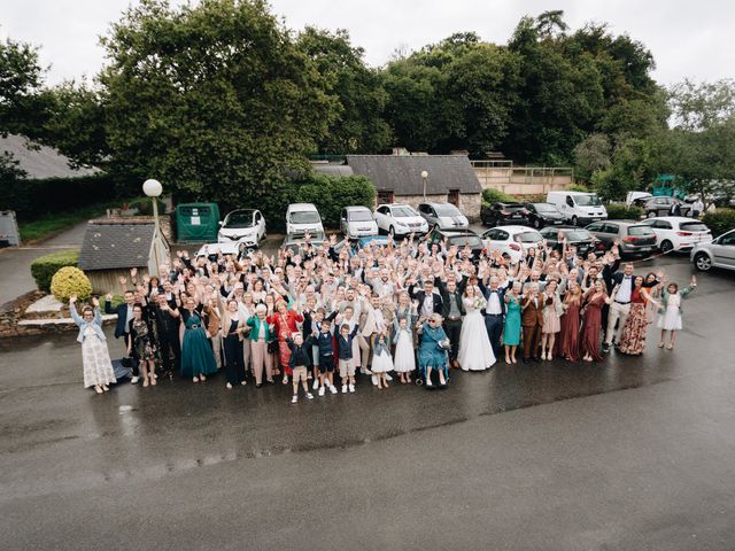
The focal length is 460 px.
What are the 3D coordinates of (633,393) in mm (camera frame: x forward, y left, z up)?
(7812, -4546, -2013)

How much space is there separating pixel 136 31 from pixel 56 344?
52.5 feet

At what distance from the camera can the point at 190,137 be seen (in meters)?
20.8

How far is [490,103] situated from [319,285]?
131ft

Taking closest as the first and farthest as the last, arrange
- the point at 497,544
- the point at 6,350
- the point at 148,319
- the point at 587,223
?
the point at 497,544 → the point at 148,319 → the point at 6,350 → the point at 587,223

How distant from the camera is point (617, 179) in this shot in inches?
1142

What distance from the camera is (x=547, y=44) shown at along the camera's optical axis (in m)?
52.3

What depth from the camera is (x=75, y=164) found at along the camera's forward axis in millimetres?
24984

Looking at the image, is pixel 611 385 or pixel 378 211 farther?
pixel 378 211

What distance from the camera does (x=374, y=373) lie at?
8219mm

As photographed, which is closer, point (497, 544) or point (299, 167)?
point (497, 544)

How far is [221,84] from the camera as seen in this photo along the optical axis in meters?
20.8

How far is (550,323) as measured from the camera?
8.92m

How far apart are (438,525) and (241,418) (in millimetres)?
3568

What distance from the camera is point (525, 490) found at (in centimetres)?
550

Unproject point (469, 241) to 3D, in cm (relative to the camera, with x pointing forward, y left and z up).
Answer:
(1617, -360, 120)

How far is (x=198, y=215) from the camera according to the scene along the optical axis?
21797 mm

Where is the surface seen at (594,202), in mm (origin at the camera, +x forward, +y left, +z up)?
(26625, -13218, 4250)

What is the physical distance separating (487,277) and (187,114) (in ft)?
55.9

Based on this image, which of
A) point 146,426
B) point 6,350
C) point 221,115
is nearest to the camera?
point 146,426

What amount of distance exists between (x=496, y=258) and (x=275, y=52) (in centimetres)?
1644

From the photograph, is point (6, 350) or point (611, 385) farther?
point (6, 350)

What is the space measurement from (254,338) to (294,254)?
6.66 metres
